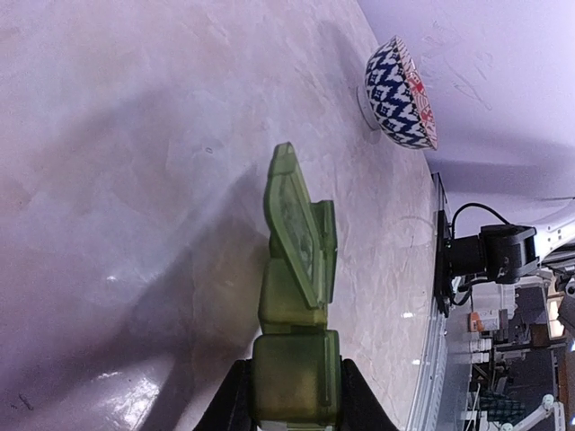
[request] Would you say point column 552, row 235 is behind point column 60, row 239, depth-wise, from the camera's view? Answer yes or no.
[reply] yes
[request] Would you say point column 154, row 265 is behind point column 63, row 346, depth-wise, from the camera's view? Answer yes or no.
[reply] yes
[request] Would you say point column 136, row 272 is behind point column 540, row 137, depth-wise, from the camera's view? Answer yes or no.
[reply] no
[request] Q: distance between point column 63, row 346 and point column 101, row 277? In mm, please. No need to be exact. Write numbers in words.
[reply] twenty-three millimetres
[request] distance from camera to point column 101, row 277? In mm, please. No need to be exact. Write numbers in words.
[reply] seventy-nine millimetres
